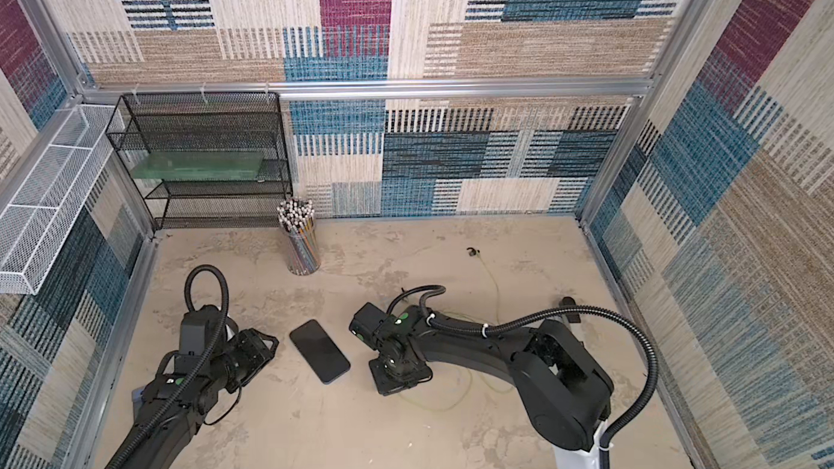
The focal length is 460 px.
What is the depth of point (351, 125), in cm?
105.9
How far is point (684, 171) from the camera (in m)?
0.90
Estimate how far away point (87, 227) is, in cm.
99.5
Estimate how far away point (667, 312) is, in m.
0.97
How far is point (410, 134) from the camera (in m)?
1.08
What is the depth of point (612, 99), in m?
1.01
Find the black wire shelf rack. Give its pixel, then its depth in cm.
(195, 159), 107.5 cm
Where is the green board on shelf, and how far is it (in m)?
(166, 166), 0.996 m
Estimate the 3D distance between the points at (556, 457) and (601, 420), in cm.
8.1
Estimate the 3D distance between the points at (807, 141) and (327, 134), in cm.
83.7
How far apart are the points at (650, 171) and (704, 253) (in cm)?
23.6
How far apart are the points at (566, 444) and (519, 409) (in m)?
0.39
